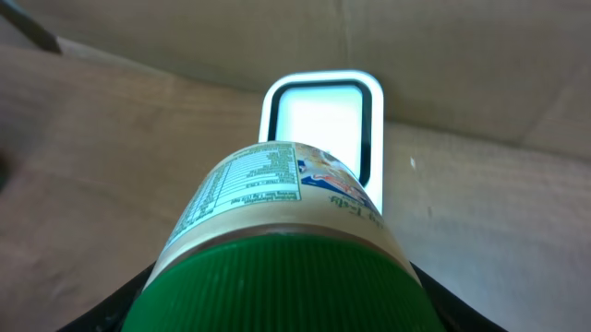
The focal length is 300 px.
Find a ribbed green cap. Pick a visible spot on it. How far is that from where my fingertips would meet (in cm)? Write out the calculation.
Where the fingertips would meet: at (292, 274), depth ≈ 9.5 cm
Ribbed green cap: at (270, 282), depth ≈ 5.2 cm
Ahead = object depth − fingertip depth = 5.2 − 9.5 = -4.3 cm
Right of the fingertips ≈ -0.4 cm
Down from the fingertips ≈ -1.4 cm
Straight-line distance = √(ahead² + right² + down²) = √((-4.3)² + (-0.4)² + (-1.4)²) = 4.5 cm
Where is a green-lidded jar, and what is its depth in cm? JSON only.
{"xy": [282, 261], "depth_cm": 5.6}
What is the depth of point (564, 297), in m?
0.198
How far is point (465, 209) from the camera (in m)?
0.237
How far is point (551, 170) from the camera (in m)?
0.235
